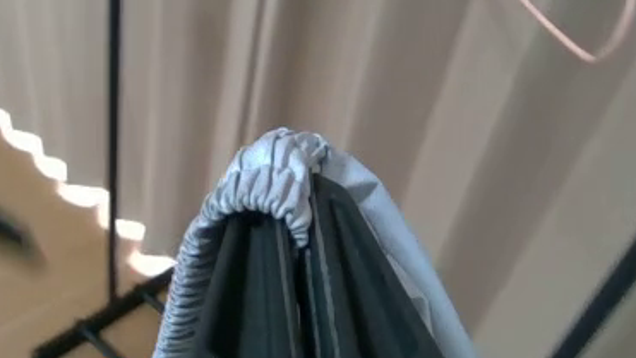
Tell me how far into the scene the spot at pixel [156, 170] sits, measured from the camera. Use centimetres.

108.9

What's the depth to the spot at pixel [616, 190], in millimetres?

690

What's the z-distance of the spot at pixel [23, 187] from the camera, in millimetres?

1333

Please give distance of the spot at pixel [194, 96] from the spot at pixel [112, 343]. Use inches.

20.4

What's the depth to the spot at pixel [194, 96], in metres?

0.923

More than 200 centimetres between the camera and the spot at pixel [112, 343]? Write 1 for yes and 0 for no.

0

